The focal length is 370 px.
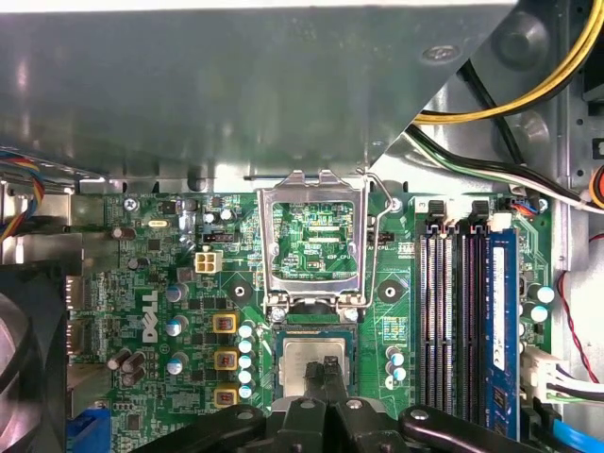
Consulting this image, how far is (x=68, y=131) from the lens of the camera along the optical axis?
0.105 m

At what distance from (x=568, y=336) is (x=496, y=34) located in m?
0.165

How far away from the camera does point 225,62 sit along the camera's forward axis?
6.3cm

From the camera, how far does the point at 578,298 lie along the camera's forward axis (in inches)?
7.69

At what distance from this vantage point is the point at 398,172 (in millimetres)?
196

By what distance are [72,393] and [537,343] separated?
0.218 meters

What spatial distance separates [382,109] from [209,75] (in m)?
0.040

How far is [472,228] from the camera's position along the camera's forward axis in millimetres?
171

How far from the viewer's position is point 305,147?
127 mm

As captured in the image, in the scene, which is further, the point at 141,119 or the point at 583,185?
the point at 583,185

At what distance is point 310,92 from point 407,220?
124mm

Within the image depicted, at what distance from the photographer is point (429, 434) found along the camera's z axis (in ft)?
0.315

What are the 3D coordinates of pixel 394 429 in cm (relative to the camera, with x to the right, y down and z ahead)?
(2.4, 5.2, 9.6)

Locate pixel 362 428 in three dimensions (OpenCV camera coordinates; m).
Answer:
(0.015, 0.050, 0.093)

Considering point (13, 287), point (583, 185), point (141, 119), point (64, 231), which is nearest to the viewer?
point (141, 119)

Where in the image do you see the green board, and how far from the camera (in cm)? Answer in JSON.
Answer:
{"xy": [387, 282], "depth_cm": 18.7}

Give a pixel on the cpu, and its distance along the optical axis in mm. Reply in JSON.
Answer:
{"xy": [297, 363], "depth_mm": 180}

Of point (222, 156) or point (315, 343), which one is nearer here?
point (222, 156)

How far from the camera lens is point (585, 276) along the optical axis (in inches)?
7.70
